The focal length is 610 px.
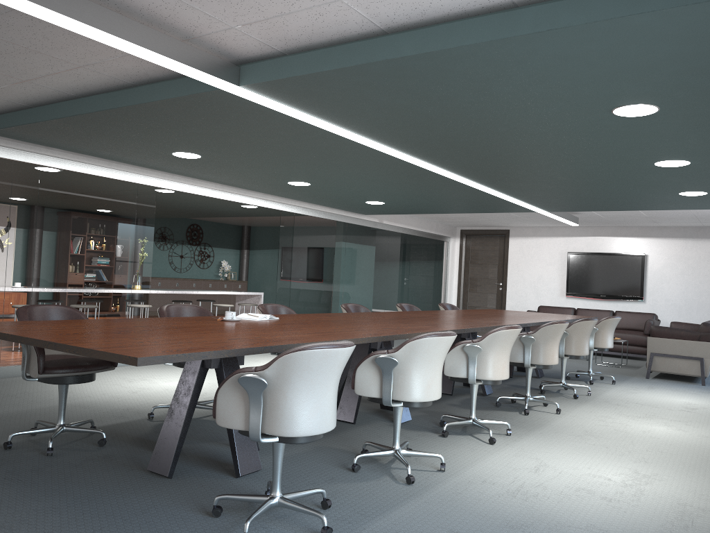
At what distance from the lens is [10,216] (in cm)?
531

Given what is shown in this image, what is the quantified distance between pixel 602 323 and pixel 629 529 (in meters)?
4.39

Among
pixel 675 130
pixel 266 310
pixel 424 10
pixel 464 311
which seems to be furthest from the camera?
pixel 464 311

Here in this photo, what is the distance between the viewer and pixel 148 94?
3.82 metres

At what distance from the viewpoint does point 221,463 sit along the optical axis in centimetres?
324

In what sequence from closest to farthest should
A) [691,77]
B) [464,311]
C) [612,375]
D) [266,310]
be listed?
[691,77], [266,310], [464,311], [612,375]

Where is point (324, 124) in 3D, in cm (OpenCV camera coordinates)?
(-20, -94, 406)

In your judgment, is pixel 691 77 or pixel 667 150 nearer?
pixel 691 77

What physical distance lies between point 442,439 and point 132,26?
2.98 m

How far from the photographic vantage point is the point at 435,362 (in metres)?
3.18

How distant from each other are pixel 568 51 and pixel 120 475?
284cm

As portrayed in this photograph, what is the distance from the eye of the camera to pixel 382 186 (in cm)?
668

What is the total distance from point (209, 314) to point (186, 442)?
3.53 ft

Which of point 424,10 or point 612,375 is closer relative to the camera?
point 424,10

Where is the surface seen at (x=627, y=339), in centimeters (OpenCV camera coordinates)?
(422, 112, 950)

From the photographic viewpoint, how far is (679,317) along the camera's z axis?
33.8 ft

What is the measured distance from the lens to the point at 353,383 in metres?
3.24

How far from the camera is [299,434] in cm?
232

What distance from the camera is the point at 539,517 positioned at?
2727 millimetres

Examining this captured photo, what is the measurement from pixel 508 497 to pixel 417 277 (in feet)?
28.2

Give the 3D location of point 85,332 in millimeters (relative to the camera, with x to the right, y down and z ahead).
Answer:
(-1207, 294, 2756)

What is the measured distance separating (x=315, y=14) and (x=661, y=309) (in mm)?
9573

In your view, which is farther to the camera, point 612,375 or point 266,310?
point 612,375
